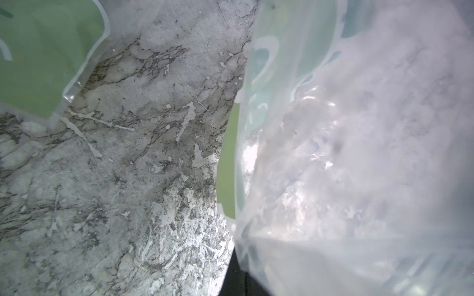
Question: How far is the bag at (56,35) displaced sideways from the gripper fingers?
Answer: Left 14.8 centimeters

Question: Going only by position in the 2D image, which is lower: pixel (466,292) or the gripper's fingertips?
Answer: Pixel (466,292)

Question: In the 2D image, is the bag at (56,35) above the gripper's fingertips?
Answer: Yes

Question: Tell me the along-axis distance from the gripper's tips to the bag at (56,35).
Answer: 9.5 centimeters

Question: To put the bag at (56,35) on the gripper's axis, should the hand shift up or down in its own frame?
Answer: Up

